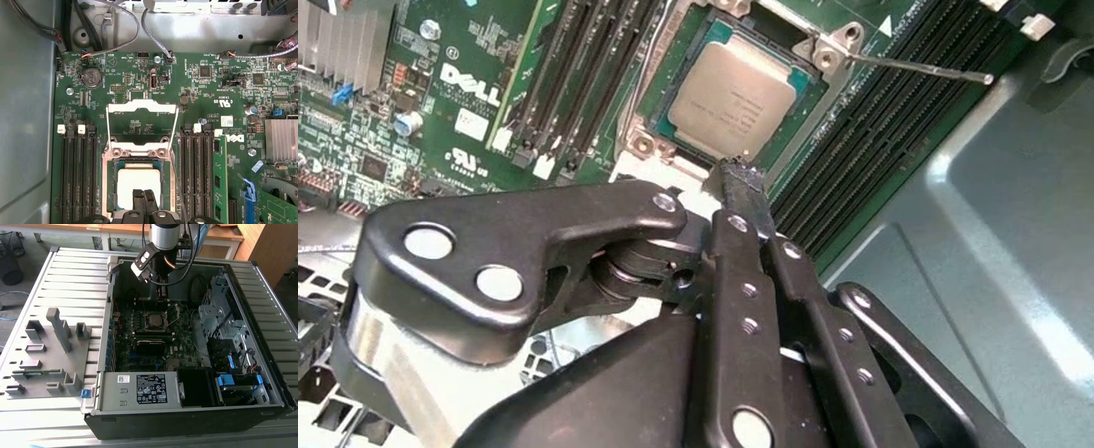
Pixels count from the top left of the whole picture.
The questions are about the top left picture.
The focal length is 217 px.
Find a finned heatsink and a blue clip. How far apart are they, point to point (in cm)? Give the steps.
Finned heatsink: at (283, 138), depth: about 21.7 cm
Blue clip: at (249, 193), depth: about 21.3 cm
Gap across the image: about 6.5 cm
Depth gap = 21.7 - 21.3 = 0.4 cm
Distance = sqrt(gap across the image^2 + depth gap^2) = sqrt(6.5^2 + 0.4^2) = 6.5 cm
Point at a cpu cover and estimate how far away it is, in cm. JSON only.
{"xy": [142, 105], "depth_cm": 17.8}
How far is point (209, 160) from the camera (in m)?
0.22
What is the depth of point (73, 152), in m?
0.22
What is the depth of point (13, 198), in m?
0.15
